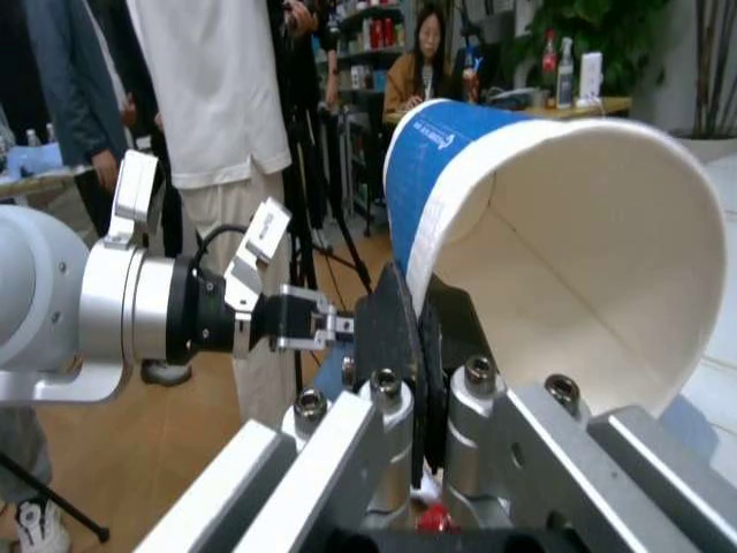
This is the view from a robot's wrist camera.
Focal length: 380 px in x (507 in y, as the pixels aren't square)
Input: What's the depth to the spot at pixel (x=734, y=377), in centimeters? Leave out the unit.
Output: 33.8
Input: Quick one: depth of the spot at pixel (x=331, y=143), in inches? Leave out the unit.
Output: 118.4
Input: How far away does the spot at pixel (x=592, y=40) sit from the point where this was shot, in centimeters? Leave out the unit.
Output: 218.1
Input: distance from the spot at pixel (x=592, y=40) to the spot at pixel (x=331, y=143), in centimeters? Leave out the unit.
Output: 183.5
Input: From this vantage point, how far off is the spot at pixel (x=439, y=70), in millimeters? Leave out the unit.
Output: 2329
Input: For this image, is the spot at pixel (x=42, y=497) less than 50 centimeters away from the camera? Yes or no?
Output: no
